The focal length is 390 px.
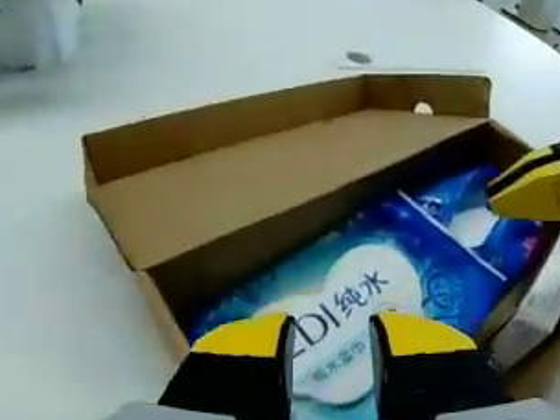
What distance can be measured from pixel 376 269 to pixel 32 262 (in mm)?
245

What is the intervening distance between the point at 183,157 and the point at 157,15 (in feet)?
1.333

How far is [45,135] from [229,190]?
0.245 meters

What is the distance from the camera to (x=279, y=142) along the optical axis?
1.053ft

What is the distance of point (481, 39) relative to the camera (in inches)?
27.89

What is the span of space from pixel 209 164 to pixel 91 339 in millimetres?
155

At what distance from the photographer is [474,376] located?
7.4 centimetres

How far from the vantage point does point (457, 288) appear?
216 millimetres

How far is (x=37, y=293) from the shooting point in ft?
0.769

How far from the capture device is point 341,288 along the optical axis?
218mm

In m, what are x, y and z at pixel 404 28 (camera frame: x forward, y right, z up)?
(0.670, 0.238, 0.351)

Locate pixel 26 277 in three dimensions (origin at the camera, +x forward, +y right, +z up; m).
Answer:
(0.241, -0.188, -0.057)

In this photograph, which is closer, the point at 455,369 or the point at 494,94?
the point at 455,369

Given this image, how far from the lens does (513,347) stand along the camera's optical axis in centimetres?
20.0

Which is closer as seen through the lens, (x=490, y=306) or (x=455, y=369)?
(x=455, y=369)

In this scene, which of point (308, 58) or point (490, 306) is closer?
point (490, 306)

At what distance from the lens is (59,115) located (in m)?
0.368

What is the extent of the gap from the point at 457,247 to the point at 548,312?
7.4 centimetres

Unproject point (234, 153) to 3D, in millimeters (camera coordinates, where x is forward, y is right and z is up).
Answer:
(308, -36, 44)

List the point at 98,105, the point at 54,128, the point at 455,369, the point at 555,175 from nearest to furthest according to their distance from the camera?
1. the point at 455,369
2. the point at 555,175
3. the point at 54,128
4. the point at 98,105

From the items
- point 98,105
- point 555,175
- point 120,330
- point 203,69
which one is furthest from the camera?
point 203,69

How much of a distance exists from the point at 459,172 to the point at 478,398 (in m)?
0.237

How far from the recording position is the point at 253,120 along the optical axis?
33.9cm
